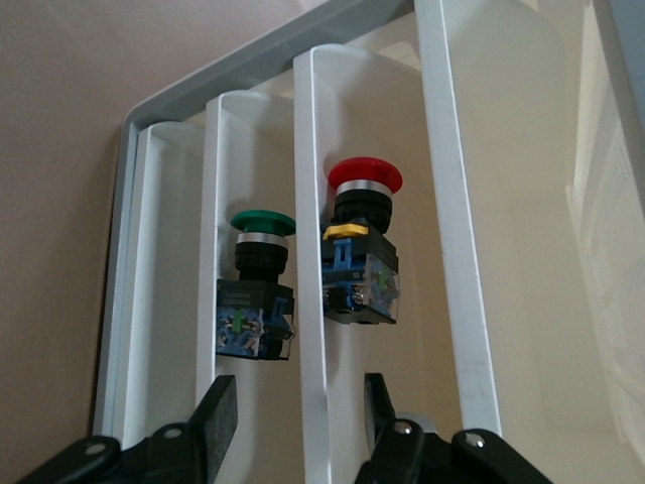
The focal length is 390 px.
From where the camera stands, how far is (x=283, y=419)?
209 mm

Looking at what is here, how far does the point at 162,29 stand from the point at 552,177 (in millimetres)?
378

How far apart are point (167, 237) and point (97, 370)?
3.63 inches

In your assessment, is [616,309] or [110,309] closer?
[110,309]

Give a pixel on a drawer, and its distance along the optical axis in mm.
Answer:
[314,253], 178 mm

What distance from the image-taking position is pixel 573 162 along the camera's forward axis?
1.126ft

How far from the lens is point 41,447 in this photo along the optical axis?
8.15 inches

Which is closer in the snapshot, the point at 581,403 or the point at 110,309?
the point at 110,309

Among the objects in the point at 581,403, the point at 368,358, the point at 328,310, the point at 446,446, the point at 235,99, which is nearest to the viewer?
the point at 446,446

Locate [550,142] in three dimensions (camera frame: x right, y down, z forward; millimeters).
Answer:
(181, -84, 312)

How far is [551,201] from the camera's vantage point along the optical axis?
411 mm

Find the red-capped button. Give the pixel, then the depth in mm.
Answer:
(363, 247), 175 mm

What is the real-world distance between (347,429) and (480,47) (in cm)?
20.3

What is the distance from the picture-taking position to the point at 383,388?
143 mm

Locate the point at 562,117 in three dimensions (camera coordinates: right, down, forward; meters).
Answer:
(0.168, -0.092, 0.275)

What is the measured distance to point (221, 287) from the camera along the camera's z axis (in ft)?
0.69

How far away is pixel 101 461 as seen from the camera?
3.96 inches

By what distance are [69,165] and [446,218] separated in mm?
228

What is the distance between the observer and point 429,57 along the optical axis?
0.554 ft
